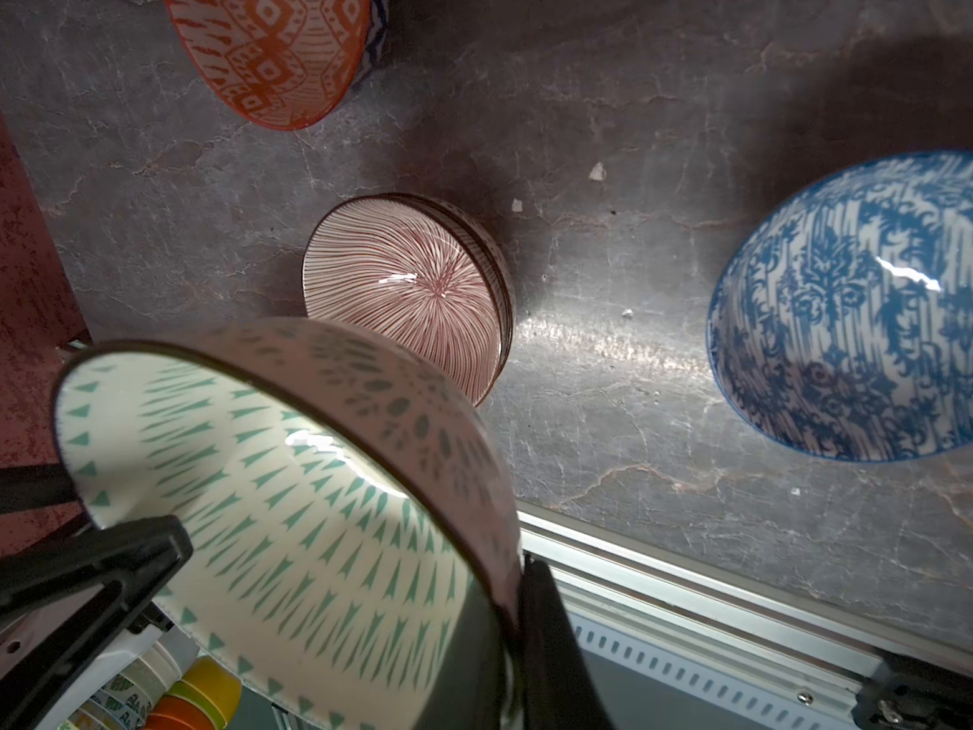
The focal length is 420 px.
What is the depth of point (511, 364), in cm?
28.8
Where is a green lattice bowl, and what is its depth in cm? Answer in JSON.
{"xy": [309, 445], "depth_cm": 14.5}
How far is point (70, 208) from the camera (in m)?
0.373
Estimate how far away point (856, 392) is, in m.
0.200
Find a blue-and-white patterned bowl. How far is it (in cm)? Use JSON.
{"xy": [907, 304], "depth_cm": 19.0}
